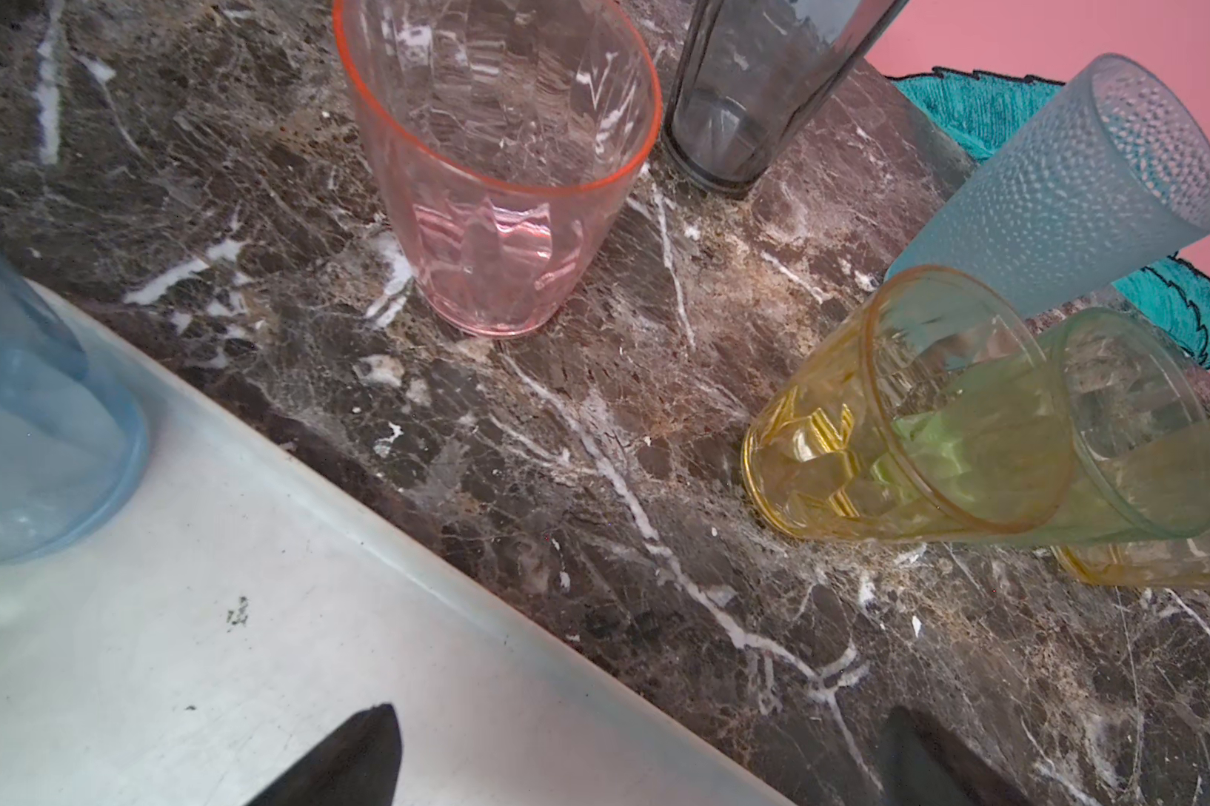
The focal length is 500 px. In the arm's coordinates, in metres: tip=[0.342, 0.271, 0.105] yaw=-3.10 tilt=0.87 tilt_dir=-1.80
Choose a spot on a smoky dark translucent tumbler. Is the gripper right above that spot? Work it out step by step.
Smoky dark translucent tumbler: pixel (772, 51)
Where the gripper would land: (553, 700)
Offset right in the image ~ 0.065 m
Offset up in the image ~ 0.232 m
Image right, in the arm's axes = (cos(yaw), sin(yaw)) = (cos(-3.10), sin(-3.10)) = (-0.999, -0.042)
Image up, in the arm's axes = (-sin(yaw), cos(yaw)) = (0.042, -0.999)
Move = offset right * image right + offset up * image up = 0.065 * (-0.999, -0.042) + 0.232 * (0.042, -0.999) = (-0.055, -0.234) m
Goal = tip + move = (0.342, 0.271) + (-0.055, -0.234) = (0.287, 0.037) m
Length of the move = sqrt((-0.055)**2 + (-0.234)**2) = 0.240 m
Lined up (within 0.02 m)? 0.240 >= 0.02, so no
